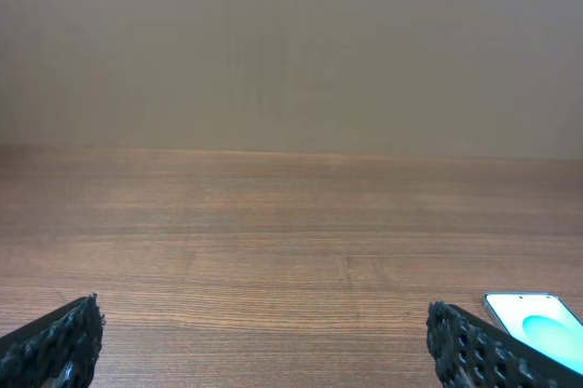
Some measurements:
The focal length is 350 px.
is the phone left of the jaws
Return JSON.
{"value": false}
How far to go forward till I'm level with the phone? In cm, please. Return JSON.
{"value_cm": 15.7}
